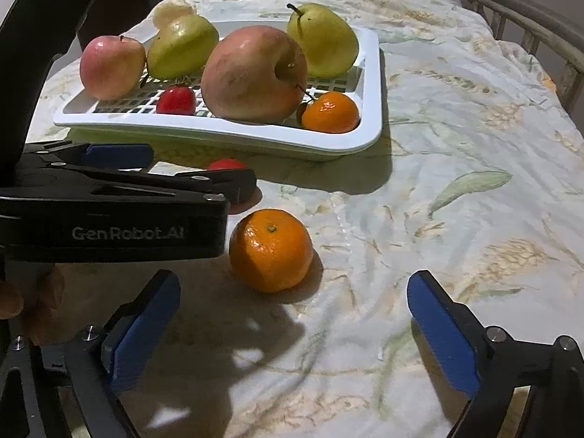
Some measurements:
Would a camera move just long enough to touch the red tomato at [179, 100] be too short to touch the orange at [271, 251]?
no

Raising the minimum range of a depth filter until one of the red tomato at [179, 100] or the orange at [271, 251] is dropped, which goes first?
the orange

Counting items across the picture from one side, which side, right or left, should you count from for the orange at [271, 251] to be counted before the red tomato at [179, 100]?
right

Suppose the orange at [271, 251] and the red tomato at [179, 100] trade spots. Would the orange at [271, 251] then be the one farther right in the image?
no

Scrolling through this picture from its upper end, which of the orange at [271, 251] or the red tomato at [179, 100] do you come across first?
the red tomato

